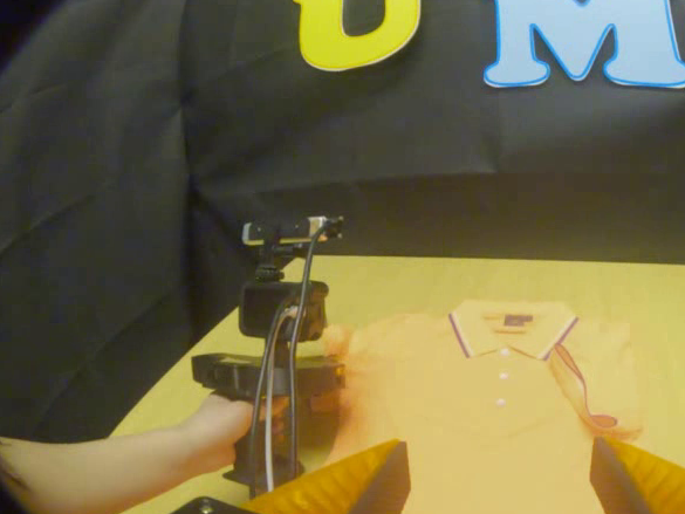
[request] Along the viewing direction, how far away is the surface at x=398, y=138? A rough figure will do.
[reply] 69 centimetres
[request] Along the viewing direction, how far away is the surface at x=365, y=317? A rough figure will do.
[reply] 57 centimetres
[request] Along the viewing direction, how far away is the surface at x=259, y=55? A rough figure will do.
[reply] 76 centimetres
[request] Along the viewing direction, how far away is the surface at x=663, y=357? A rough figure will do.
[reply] 30 centimetres
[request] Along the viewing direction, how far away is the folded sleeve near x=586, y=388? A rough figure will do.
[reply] 29 centimetres
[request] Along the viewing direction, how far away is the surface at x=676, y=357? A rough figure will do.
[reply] 29 centimetres
